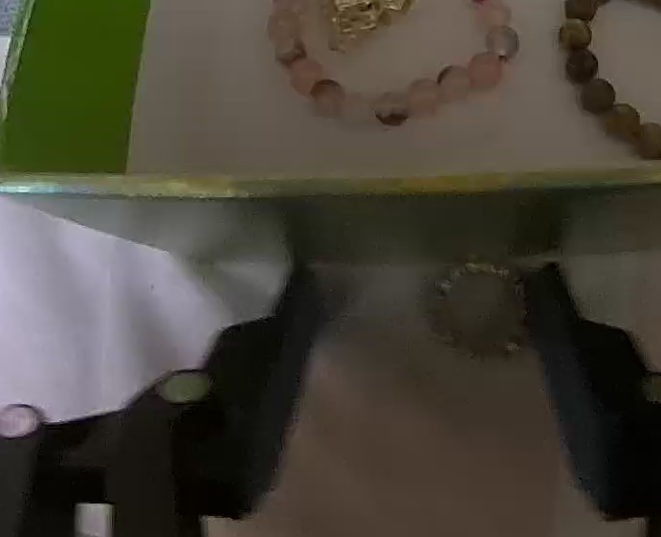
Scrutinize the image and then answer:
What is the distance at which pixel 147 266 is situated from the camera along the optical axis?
13.9 cm

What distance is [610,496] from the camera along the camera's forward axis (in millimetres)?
70

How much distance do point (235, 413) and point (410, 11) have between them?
0.334 feet

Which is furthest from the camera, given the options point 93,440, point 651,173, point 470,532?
point 470,532

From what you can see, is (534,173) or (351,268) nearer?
(534,173)

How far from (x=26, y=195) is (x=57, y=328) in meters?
0.085

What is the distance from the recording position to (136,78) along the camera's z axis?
102 millimetres

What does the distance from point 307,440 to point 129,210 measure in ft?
0.246

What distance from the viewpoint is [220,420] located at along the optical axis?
8.4 centimetres

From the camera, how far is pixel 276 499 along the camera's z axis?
12.8 centimetres

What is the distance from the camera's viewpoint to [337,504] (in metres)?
0.126

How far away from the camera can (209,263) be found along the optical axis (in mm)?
136

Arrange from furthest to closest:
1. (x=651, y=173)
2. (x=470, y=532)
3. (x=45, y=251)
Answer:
(x=45, y=251) → (x=470, y=532) → (x=651, y=173)

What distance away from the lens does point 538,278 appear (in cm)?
11.1

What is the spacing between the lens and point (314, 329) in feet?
0.392

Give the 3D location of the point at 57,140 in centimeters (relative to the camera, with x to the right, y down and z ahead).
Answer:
(-4.1, -1.7, 7.9)

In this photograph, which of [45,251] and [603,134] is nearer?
[603,134]

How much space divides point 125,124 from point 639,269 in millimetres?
110

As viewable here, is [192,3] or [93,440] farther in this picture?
[192,3]

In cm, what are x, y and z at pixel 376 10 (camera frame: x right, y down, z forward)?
(1.0, -6.3, 13.3)

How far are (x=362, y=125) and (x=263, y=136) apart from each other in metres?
0.024

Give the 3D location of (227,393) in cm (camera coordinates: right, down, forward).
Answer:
(-1.6, 1.9, 8.8)

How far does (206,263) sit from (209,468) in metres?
0.067
